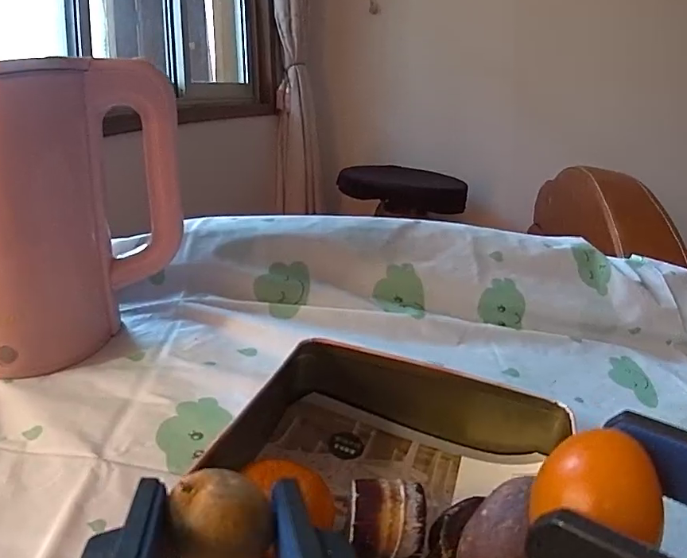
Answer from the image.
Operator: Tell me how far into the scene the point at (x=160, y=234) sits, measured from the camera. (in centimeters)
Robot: The camera is 32.9 centimeters from the point at (x=160, y=234).
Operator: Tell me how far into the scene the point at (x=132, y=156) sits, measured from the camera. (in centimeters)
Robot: The camera is 135.6 centimeters from the point at (x=132, y=156).
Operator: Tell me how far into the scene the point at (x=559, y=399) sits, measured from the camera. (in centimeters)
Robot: The camera is 30.8 centimeters from the point at (x=559, y=399).
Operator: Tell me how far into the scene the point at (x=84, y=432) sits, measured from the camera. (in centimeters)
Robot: The camera is 22.3 centimeters from the point at (x=84, y=432).
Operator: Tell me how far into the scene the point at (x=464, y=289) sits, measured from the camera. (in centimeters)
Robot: The camera is 40.2 centimeters from the point at (x=464, y=289).
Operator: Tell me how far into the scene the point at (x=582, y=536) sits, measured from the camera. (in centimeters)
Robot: The camera is 7.7 centimeters from the point at (x=582, y=536).
